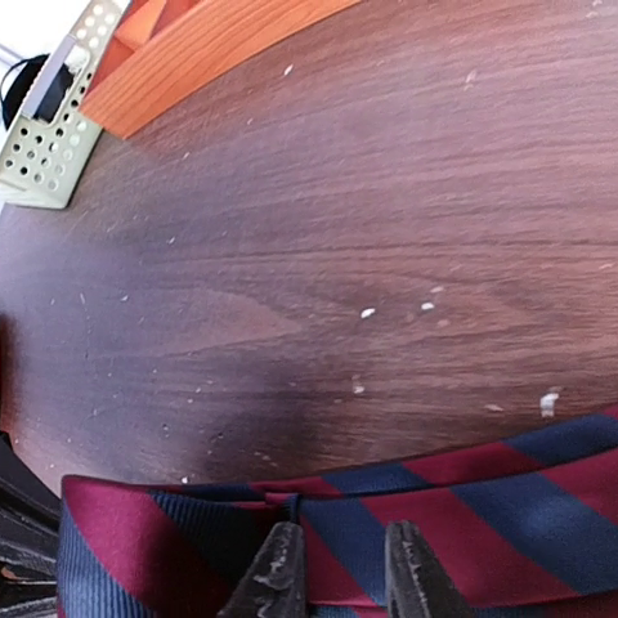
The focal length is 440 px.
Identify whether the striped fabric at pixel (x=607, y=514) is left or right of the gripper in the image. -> From what I can see, right.
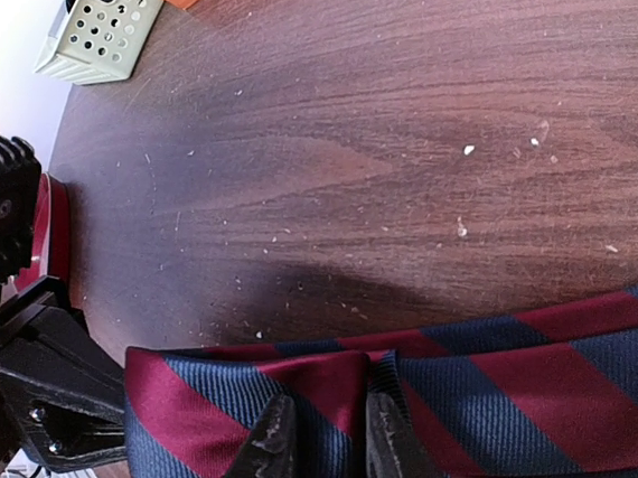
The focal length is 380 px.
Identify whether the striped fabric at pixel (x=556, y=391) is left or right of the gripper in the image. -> From what I can see, right.
